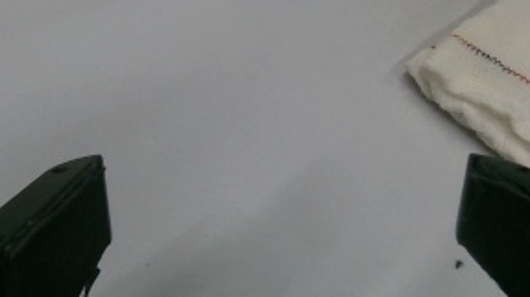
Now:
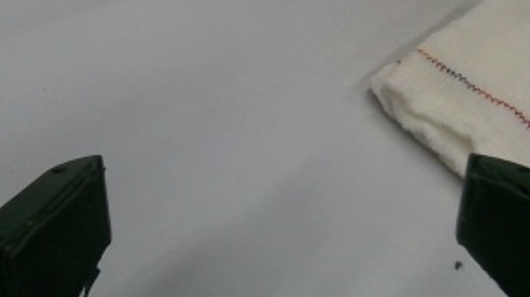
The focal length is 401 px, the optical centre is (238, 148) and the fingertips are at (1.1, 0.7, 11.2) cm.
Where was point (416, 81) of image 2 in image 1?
[453, 63]
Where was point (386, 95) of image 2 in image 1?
[424, 76]
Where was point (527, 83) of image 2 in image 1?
out of view
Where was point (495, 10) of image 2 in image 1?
out of view
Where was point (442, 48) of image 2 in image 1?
[476, 34]
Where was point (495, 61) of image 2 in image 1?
[528, 46]
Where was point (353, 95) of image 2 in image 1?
[390, 78]
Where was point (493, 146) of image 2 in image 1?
out of view
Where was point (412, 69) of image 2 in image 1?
[449, 52]
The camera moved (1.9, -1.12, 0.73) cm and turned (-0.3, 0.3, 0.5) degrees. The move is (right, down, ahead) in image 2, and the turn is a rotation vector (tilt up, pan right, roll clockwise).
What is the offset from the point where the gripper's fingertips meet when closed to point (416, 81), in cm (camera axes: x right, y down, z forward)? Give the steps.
Same point in image 1: (453, 63)
Lens distortion: small
Corrected for the turn = (453, 63) rotated by (0.3, -0.3, -0.5) degrees = (450, 59)
Shift in x = 450 - 416 = 34 px
Pixels from centre = 450 - 238 = 212 px
Depth = (focal length * move right - pixels from centre * move ahead) / shift = (401 * 1.9 - 212 * 0.73) / 34 = (761.9 - 154.76) / 34 = 607.14 / 34 = 17.9 cm
Right of the camera = (x - centre x) * depth / focal length = (416 - 238) * 17.9 / 401 = 7.9 cm
Down from the camera = (y - centre y) * depth / focal length = (81 - 148) * 17.9 / 401 = -3.0 cm
Offset = (right, down, depth) - fingertips = (7.9, -3.0, 17.9) - (1.1, 0.7, 11.2) = (6.8, -3.7, 6.7) cm
Between the fingers? no
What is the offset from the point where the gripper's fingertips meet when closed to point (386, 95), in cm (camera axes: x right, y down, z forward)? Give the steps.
Same point in image 1: (424, 76)
Lens distortion: small
Corrected for the turn = (424, 76) rotated by (0.3, -0.3, -0.5) degrees = (421, 72)
Shift in x = 421 - 386 = 35 px
Pixels from centre = 421 - 238 = 183 px
Depth = (focal length * move right - pixels from centre * move ahead) / shift = (401 * 1.9 - 183 * 0.73) / 35 = (761.9 - 133.59) / 35 = 628.31 / 35 = 18.0 cm
Right of the camera = (x - centre x) * depth / focal length = (386 - 238) * 18.0 / 401 = 6.6 cm
Down from the camera = (y - centre y) * depth / focal length = (95 - 148) * 18.0 / 401 = -2.4 cm
Offset = (right, down, depth) - fingertips = (6.6, -2.4, 18.0) - (1.1, 0.7, 11.2) = (5.5, -3.1, 6.8) cm
Between the fingers? no
